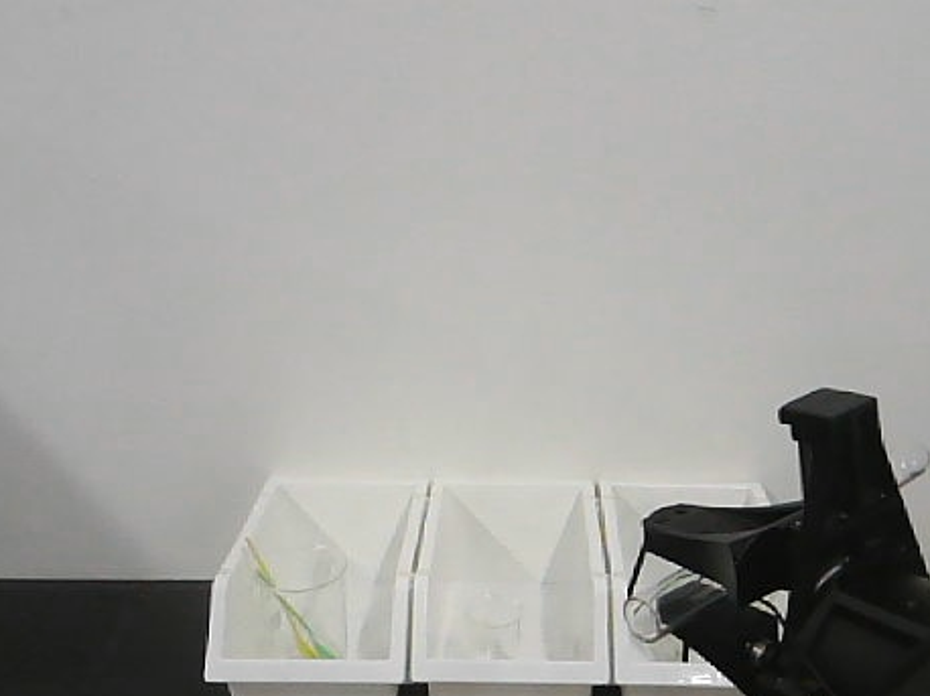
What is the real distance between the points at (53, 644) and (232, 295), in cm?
36.3
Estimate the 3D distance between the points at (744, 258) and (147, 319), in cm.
53.4
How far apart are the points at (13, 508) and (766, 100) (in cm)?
79.4
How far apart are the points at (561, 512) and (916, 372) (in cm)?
35.1
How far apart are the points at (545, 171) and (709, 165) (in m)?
0.138
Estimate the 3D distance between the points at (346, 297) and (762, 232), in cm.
36.6
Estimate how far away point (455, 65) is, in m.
0.808
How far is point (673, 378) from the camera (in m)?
0.910
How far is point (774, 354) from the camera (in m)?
0.900
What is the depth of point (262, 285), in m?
0.880
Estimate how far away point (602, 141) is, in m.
0.829
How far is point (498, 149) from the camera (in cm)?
83.1
